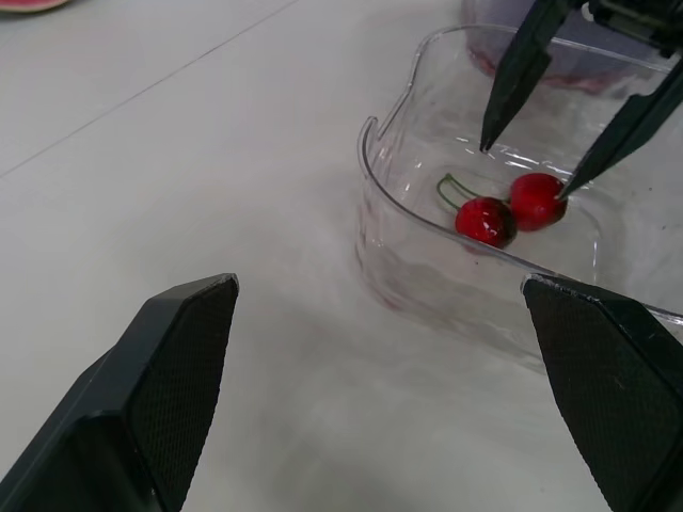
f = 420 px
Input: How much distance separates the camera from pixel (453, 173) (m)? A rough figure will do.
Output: Close to 0.25 m.
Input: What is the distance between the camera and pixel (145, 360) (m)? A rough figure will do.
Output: Roughly 0.06 m.
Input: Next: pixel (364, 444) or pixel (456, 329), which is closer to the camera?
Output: Pixel (364, 444) sits closer.
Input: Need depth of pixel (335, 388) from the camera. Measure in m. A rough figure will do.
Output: 0.17 m, roughly.
